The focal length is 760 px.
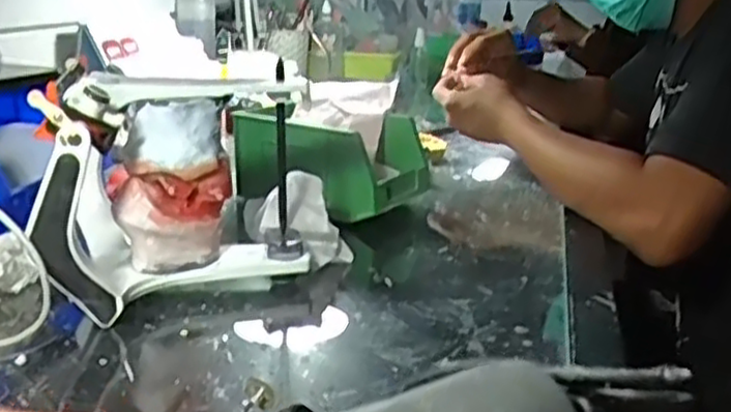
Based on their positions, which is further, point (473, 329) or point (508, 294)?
point (508, 294)

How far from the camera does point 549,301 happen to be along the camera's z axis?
53.6cm

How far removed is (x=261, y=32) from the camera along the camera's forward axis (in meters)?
1.489

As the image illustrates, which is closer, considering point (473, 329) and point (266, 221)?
point (473, 329)

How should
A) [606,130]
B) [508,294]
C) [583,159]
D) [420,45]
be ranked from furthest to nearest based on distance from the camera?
1. [420,45]
2. [606,130]
3. [583,159]
4. [508,294]

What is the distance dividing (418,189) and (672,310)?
0.328m

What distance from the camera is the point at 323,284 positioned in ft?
1.935

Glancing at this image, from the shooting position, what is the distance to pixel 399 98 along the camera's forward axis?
1.675 meters

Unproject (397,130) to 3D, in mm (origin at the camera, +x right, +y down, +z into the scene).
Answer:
(31, -75, 753)

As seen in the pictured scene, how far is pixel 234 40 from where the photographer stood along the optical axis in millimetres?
1485

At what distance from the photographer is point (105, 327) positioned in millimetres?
484

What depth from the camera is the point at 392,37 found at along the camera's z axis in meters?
1.696

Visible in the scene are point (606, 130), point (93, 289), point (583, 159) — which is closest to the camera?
point (93, 289)

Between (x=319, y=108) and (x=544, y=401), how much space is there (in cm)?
70.9

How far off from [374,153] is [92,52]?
444 mm

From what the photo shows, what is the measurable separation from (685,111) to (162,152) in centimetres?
43.0

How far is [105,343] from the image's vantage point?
1.571ft

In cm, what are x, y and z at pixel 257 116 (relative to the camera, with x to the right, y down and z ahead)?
(-10.3, -8.5, 71.9)

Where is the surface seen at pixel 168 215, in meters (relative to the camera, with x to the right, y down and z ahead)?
(-0.130, 0.006, 0.500)

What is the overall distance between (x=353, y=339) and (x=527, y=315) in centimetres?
12.2

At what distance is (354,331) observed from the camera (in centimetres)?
48.2

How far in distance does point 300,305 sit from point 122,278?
0.412 feet

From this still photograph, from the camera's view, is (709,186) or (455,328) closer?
(455,328)
